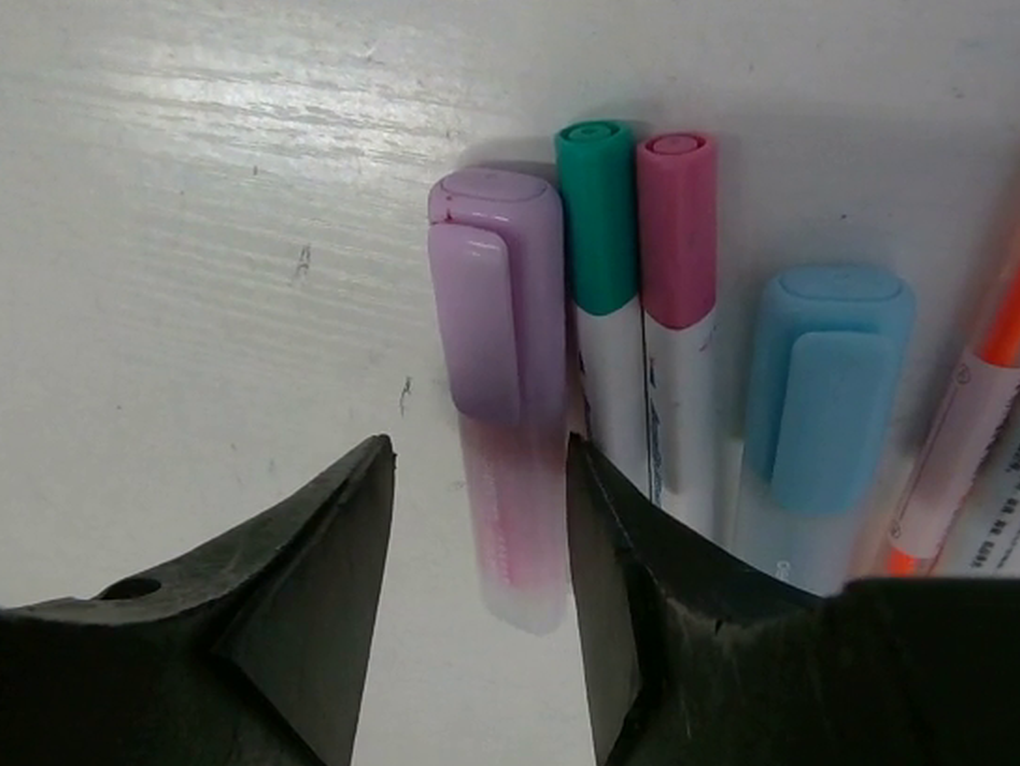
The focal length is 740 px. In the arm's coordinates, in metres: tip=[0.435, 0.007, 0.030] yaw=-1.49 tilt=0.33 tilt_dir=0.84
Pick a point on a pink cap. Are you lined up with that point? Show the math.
Pink cap: pixel (677, 163)
Where the gripper would land: (475, 455)
Offset right in the image ~ 0.032 m
Offset up in the image ~ 0.062 m
Image right, in the arm's axes = (cos(yaw), sin(yaw)) = (cos(-1.49), sin(-1.49)) = (0.081, -0.997)
Image up, in the arm's axes = (-sin(yaw), cos(yaw)) = (0.997, 0.081)
Move = offset right * image right + offset up * image up = 0.032 * (0.081, -0.997) + 0.062 * (0.997, 0.081) = (0.064, -0.027) m
New position = tip + move = (0.435, 0.007) + (0.064, -0.027) = (0.499, -0.020) m
Distance to move = sqrt(0.064**2 + (-0.027)**2) = 0.069 m
Lined up (within 0.02 m)? 0.069 >= 0.02, so no
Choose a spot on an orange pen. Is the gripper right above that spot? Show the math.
Orange pen: pixel (996, 363)
Where the gripper would land: (475, 455)
Offset right in the image ~ 0.088 m
Offset up in the image ~ 0.031 m
Image right, in the arm's axes = (cos(yaw), sin(yaw)) = (cos(-1.49), sin(-1.49)) = (0.081, -0.997)
Image up, in the arm's axes = (-sin(yaw), cos(yaw)) = (0.997, 0.081)
Move = offset right * image right + offset up * image up = 0.088 * (0.081, -0.997) + 0.031 * (0.997, 0.081) = (0.038, -0.085) m
New position = tip + move = (0.435, 0.007) + (0.038, -0.085) = (0.473, -0.078) m
Distance to move = sqrt(0.038**2 + (-0.085)**2) = 0.093 m
Lined up (within 0.02 m)? 0.093 >= 0.02, so no
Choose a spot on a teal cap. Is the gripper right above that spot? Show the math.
Teal cap: pixel (593, 152)
Where the gripper would land: (475, 455)
Offset right in the image ~ 0.019 m
Offset up in the image ~ 0.063 m
Image right, in the arm's axes = (cos(yaw), sin(yaw)) = (cos(-1.49), sin(-1.49)) = (0.081, -0.997)
Image up, in the arm's axes = (-sin(yaw), cos(yaw)) = (0.997, 0.081)
Move = offset right * image right + offset up * image up = 0.019 * (0.081, -0.997) + 0.063 * (0.997, 0.081) = (0.064, -0.014) m
New position = tip + move = (0.435, 0.007) + (0.064, -0.014) = (0.499, -0.007) m
Distance to move = sqrt(0.064**2 + (-0.014)**2) = 0.066 m
Lined up (within 0.02 m)? 0.066 >= 0.02, so no
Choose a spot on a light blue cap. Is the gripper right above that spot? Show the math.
Light blue cap: pixel (834, 322)
Where the gripper would land: (475, 455)
Offset right in the image ~ 0.059 m
Offset up in the image ~ 0.039 m
Image right, in the arm's axes = (cos(yaw), sin(yaw)) = (cos(-1.49), sin(-1.49)) = (0.081, -0.997)
Image up, in the arm's axes = (-sin(yaw), cos(yaw)) = (0.997, 0.081)
Move = offset right * image right + offset up * image up = 0.059 * (0.081, -0.997) + 0.039 * (0.997, 0.081) = (0.044, -0.056) m
New position = tip + move = (0.435, 0.007) + (0.044, -0.056) = (0.479, -0.049) m
Distance to move = sqrt(0.044**2 + (-0.056)**2) = 0.071 m
Lined up (within 0.02 m)? 0.071 >= 0.02, so no
